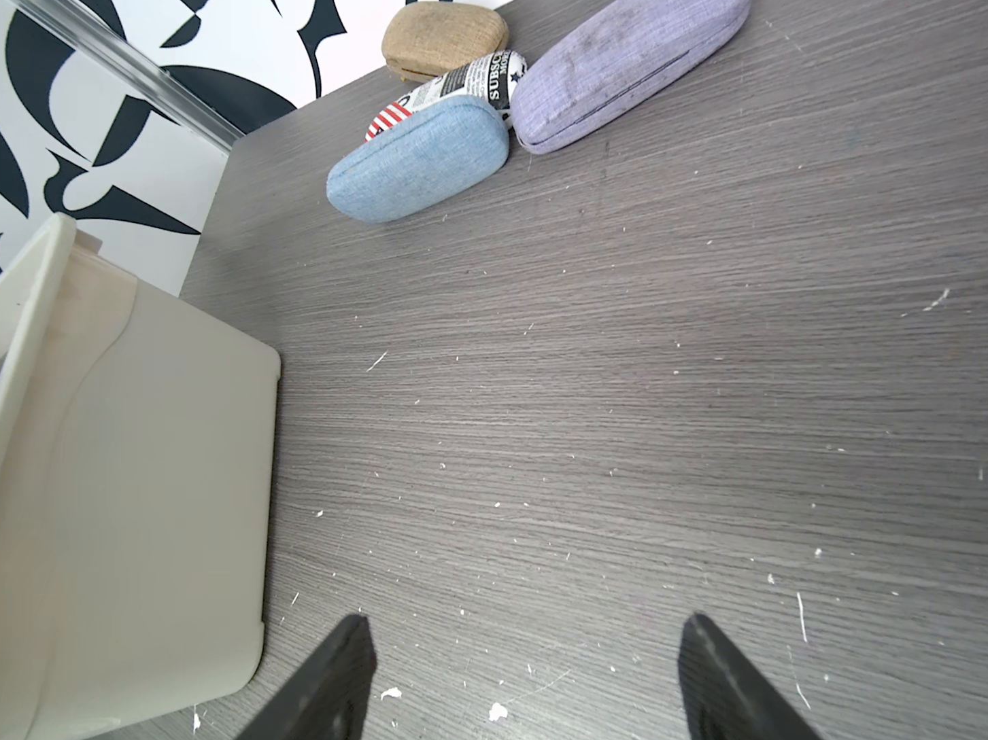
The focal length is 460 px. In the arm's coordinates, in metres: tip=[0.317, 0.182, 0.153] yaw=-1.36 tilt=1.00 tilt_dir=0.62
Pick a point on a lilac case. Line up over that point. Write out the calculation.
Lilac case: at (640, 43)
Going straight down, the gripper lands at: (699, 612)
Gap right in the image ≈ 0.016 m (measured in the arm's xy plane; from this camera angle, the point appears left of the landing spot)
Gap up in the image ≈ 0.291 m
Image right, in the arm's axes = (cos(yaw), sin(yaw)) = (cos(-1.36), sin(-1.36)) = (0.209, -0.978)
Image up, in the arm's axes = (-sin(yaw), cos(yaw)) = (0.978, 0.209)
Move = gap right × image right + gap up × image up = 0.016 × (0.209, -0.978) + 0.291 × (0.978, 0.209) = (0.288, 0.045) m
Target = tip + move = (0.317, 0.182) + (0.288, 0.045) = (0.605, 0.227) m
Length of the move = √(0.288² + 0.045²) = 0.291 m
Lined up before moving (within 0.02 m)? 0.291 ≥ 0.02, so no
